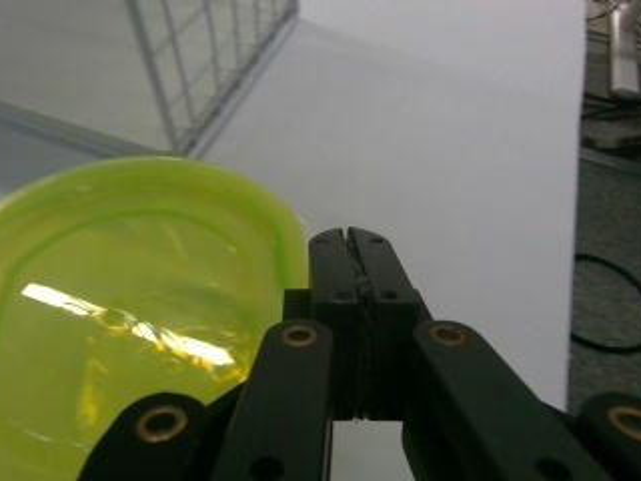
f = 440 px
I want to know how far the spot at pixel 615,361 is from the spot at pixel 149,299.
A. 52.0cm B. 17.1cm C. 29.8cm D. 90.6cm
D
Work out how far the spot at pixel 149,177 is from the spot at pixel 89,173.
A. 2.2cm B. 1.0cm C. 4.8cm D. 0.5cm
A
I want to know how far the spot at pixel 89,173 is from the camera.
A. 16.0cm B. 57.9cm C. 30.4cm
A
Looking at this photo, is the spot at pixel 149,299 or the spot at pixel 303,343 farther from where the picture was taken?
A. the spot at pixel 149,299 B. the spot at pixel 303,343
A
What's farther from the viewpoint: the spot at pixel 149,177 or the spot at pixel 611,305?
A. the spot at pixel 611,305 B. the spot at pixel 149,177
A
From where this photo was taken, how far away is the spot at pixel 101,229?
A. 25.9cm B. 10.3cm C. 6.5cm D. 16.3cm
D
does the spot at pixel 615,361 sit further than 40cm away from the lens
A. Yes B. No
A
